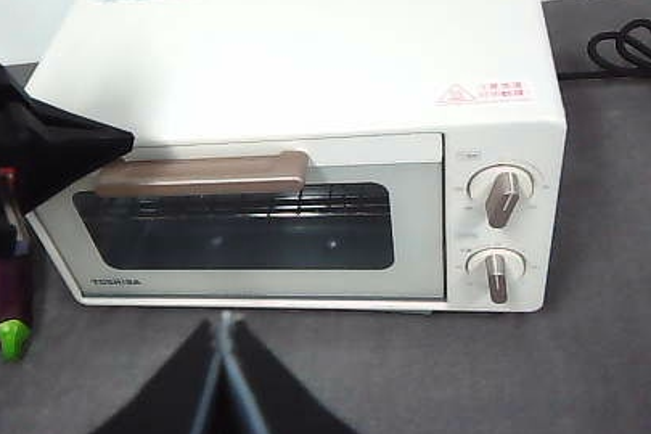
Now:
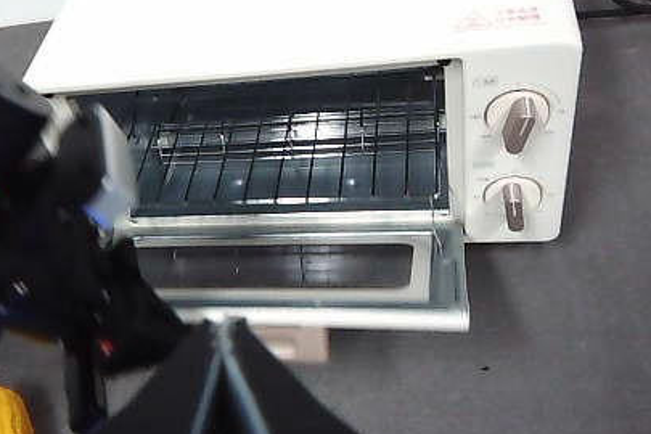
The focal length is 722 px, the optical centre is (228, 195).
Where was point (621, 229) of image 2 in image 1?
[605, 299]
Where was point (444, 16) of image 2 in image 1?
[427, 88]
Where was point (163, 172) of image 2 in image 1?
[140, 228]
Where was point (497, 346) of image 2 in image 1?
[480, 421]
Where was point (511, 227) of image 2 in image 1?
[495, 298]
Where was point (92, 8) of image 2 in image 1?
[71, 65]
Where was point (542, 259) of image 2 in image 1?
[525, 329]
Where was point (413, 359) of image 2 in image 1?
[394, 433]
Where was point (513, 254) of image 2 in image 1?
[496, 323]
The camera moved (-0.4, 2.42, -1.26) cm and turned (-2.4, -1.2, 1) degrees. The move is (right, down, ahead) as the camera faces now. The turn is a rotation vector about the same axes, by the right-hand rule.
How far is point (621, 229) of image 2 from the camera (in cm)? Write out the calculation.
Same point in image 1: (605, 299)
Lens distortion: small
Corrected for the turn = (605, 299) rotated by (2.4, 1.2, -1) degrees = (624, 263)
Disparity in y = 263 - 229 = 34 px
Pixels from centre = 263 - 195 = 68 px
Depth = (focal length * move down - pixels from centre * move ahead) / disparity = (722 * 2.42 - 68 * (-1.26)) / 34 = (1747.24 - (-85.68)) / 34 = 1832.92 / 34 = 53.9 cm
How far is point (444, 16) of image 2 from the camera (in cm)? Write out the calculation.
Same point in image 1: (427, 88)
Lens distortion: small
Corrected for the turn = (427, 88) rotated by (2.4, 1.2, -1) degrees = (443, 52)
Disparity in y = 52 - 16 = 36 px
Pixels from centre = 52 - 195 = -143 px
Depth = (focal length * move down - pixels from centre * move ahead) / disparity = (722 * 2.42 - (-143) * (-1.26)) / 36 = (1747.24 - 180.18) / 36 = 1567.06 / 36 = 43.5 cm
